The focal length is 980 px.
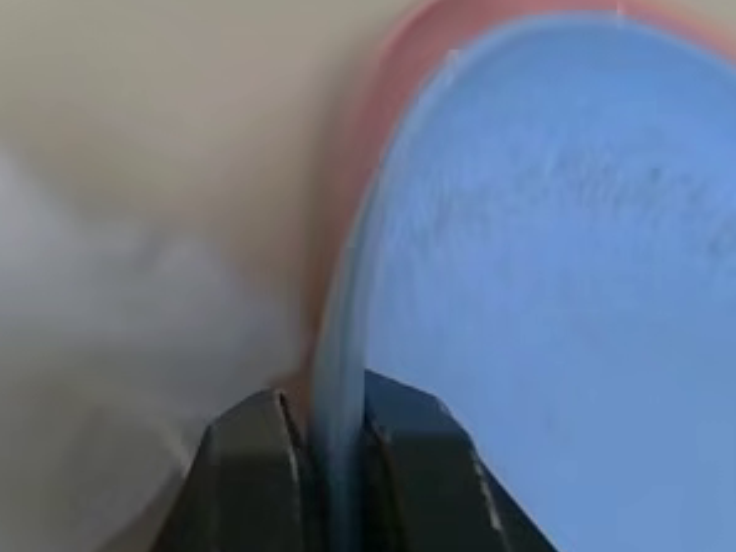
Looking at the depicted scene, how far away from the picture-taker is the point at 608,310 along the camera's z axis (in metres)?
0.172

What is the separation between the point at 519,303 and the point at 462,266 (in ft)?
0.047

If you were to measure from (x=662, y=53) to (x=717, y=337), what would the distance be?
0.052 metres

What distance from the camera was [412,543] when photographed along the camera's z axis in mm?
68

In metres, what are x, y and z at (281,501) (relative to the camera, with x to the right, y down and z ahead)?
(-0.006, 0.016, 0.070)

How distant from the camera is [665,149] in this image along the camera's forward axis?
0.619 feet

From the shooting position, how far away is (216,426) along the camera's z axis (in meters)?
0.076

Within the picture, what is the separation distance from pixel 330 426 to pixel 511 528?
0.019 metres

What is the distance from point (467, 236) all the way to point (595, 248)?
36mm

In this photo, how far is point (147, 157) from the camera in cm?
17.3

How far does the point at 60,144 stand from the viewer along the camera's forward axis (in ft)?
0.539

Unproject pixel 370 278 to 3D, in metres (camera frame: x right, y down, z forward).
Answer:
(0.000, 0.000, 0.103)

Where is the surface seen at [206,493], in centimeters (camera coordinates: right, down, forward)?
(-1.2, 1.6, 7.0)

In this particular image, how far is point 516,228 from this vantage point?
158 millimetres

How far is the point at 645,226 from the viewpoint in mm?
185

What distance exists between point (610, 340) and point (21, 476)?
9.9 cm

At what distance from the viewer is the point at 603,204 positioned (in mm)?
177
